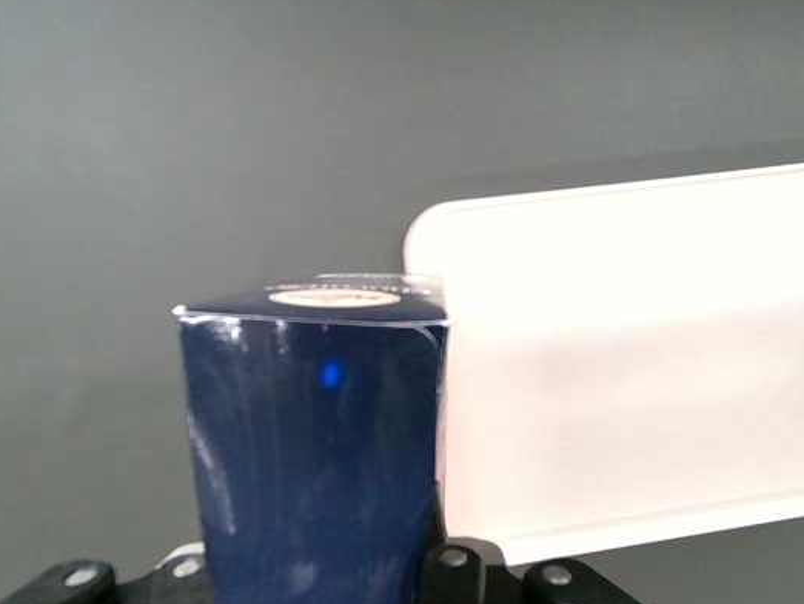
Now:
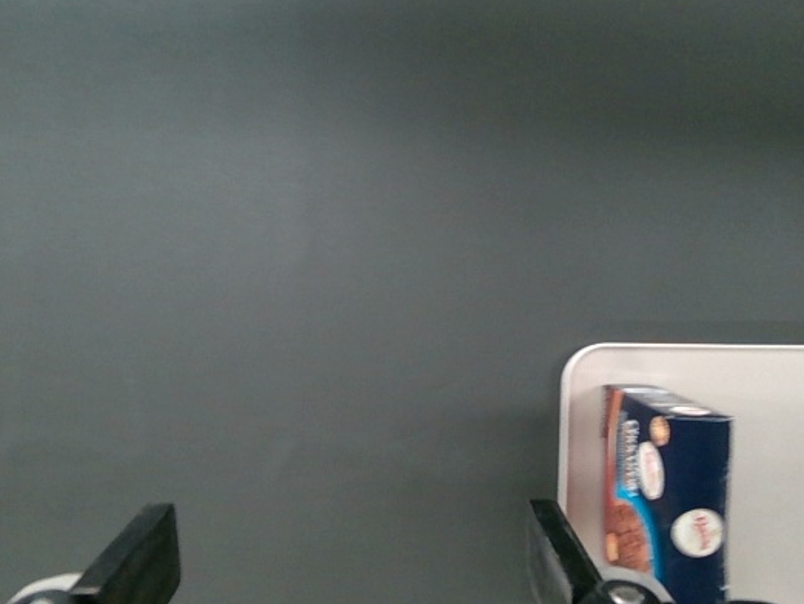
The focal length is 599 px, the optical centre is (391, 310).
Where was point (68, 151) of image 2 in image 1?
out of view
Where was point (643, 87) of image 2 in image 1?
out of view
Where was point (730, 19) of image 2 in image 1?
out of view
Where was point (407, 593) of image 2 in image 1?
hidden
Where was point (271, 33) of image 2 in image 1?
out of view
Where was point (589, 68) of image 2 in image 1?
out of view
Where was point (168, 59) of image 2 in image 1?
out of view
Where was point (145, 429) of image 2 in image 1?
out of view
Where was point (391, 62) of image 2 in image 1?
out of view
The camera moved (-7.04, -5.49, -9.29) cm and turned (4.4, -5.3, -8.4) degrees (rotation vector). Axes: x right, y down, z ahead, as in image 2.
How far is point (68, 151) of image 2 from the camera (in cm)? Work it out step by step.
In image 1: out of view, so can't triangulate
Estimated depth ≈ 49.5 cm
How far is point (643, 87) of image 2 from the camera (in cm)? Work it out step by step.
In image 1: out of view, so can't triangulate
Estimated depth ≈ 48.8 cm
